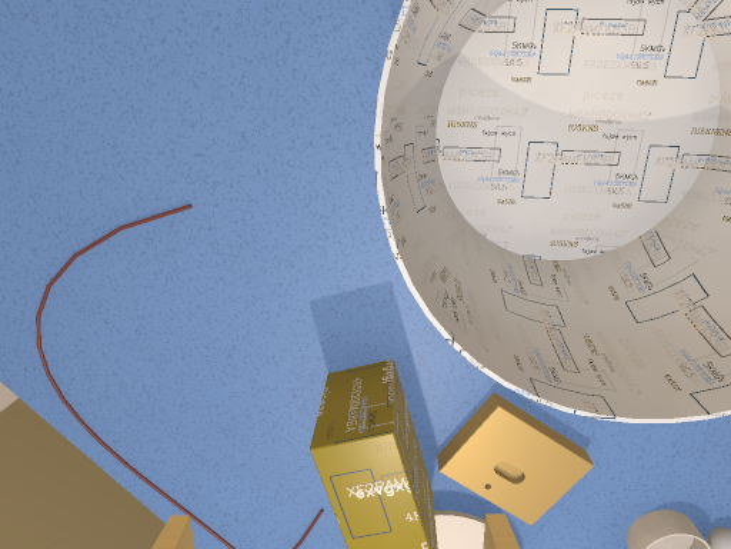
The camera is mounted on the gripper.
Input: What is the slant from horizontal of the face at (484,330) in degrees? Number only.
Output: 81
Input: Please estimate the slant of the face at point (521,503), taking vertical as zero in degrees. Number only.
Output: 90
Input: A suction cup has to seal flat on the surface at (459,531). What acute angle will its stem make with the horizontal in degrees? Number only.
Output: 90
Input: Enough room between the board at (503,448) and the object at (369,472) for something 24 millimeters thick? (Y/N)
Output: N
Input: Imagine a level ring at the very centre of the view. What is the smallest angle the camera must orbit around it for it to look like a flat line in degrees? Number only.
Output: 71
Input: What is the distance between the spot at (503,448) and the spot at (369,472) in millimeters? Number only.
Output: 127
